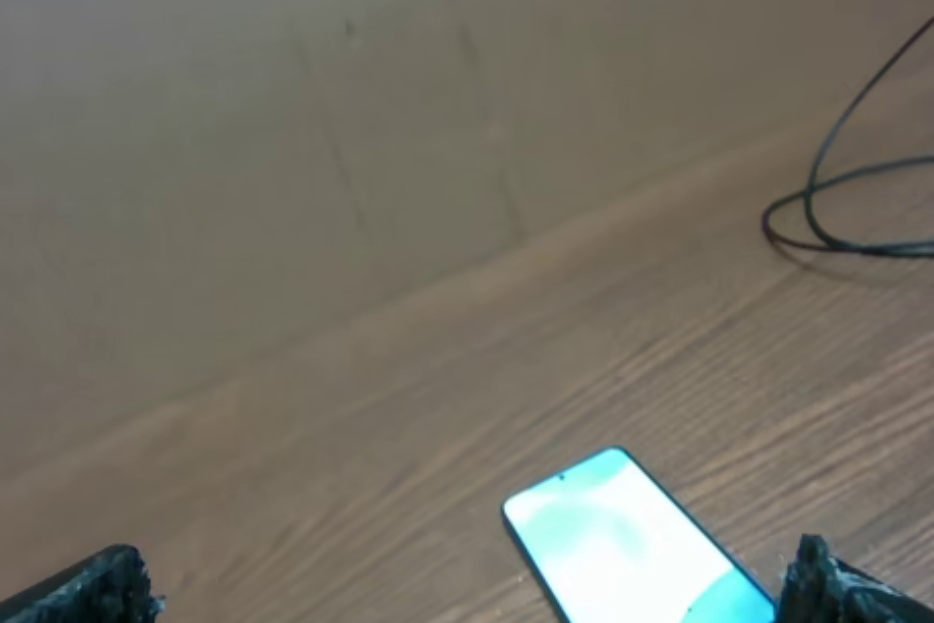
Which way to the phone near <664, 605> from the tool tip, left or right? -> Right
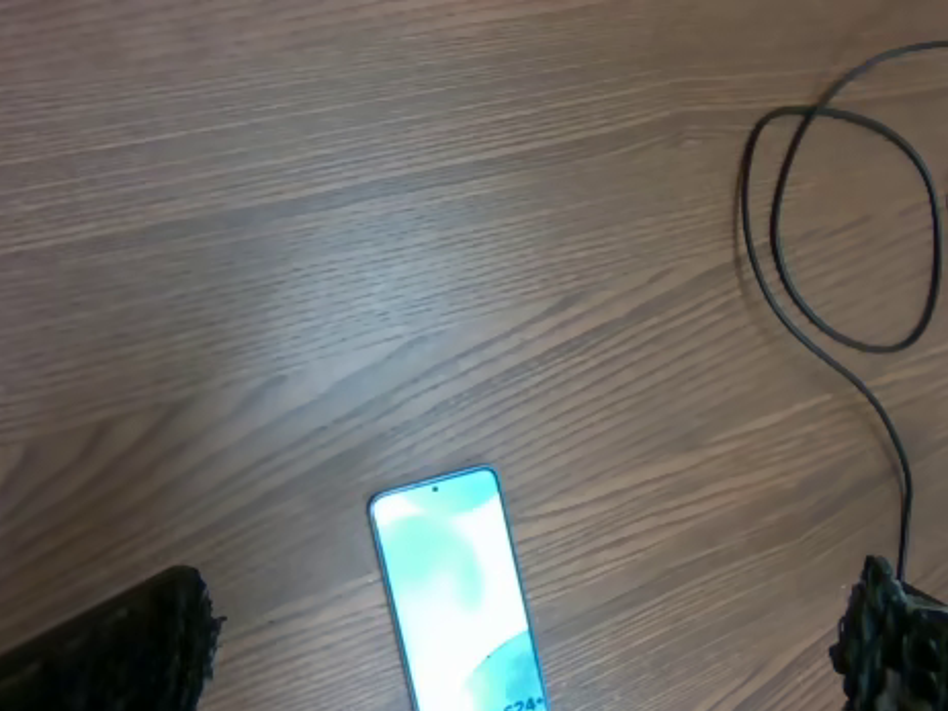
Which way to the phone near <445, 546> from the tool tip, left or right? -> Left
